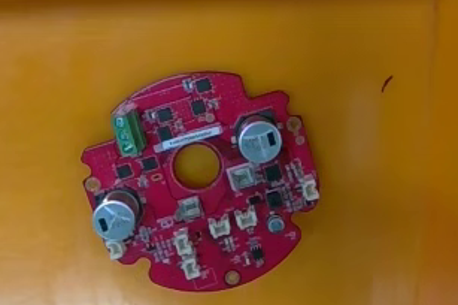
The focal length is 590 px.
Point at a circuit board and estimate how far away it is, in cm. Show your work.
Position in the image: (135, 193)
Edge pixels: (93, 209), (310, 155)
Size in the image = sqrt((310 - 93)^2 + (209 - 155)^2) = 224 px
True size ≈ 8.7 cm
Depth = focal length * true size / size in the image = 590 * 8.7 / 224 = 22.9 cm
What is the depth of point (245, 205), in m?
0.239
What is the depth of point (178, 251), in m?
0.234
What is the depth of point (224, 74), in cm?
22.9
